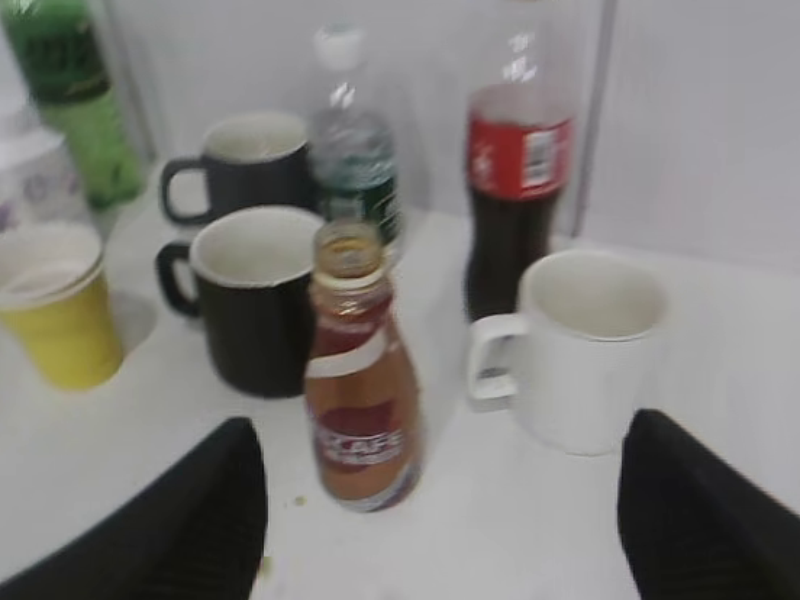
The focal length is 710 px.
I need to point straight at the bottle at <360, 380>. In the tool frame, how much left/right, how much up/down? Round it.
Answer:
left by 1 inch and down by 3 inches
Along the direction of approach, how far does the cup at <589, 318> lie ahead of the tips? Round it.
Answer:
10 inches
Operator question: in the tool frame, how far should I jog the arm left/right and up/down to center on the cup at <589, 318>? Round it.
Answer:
right by 3 inches and down by 3 inches
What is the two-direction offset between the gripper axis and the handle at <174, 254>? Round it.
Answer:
left by 6 inches and down by 3 inches
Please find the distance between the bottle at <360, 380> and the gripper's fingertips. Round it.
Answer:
7 inches
